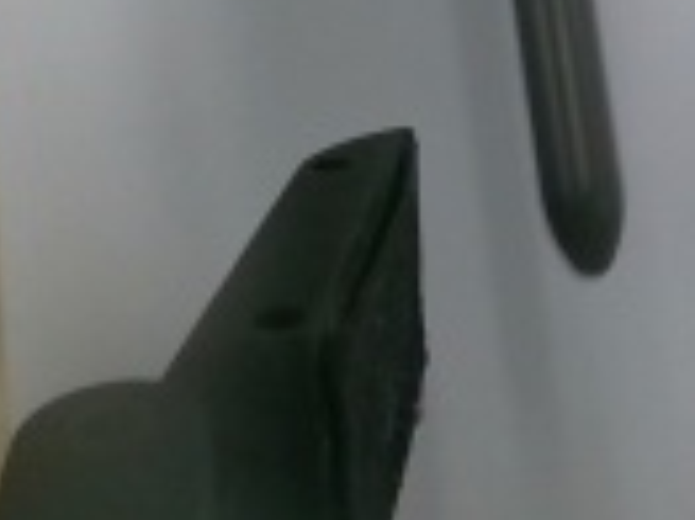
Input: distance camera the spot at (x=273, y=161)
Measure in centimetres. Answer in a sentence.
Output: The spot at (x=273, y=161) has a depth from the camera of 19 centimetres.
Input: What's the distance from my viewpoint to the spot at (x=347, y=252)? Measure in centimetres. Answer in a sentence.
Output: The camera is separated from the spot at (x=347, y=252) by 8 centimetres.
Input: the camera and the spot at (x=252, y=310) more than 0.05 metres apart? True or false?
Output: true
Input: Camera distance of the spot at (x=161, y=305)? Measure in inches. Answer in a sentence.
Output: The estimated depth of the spot at (x=161, y=305) from the camera is 8 inches.
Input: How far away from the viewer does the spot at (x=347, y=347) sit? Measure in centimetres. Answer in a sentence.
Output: The spot at (x=347, y=347) has a depth from the camera of 8 centimetres.
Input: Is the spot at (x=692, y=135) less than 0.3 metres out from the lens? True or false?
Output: true
